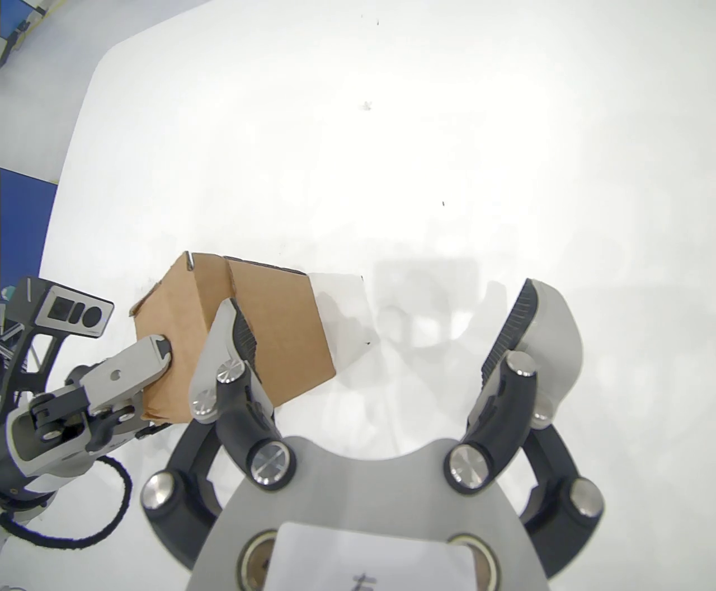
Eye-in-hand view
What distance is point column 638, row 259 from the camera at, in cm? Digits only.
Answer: 14.6
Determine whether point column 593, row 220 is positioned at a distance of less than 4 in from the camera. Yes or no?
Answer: no
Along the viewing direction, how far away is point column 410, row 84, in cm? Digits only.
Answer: 20.2
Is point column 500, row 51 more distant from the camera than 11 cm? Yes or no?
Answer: yes
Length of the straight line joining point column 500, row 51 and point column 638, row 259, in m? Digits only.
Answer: 0.165
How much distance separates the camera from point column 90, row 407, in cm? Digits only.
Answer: 13.7
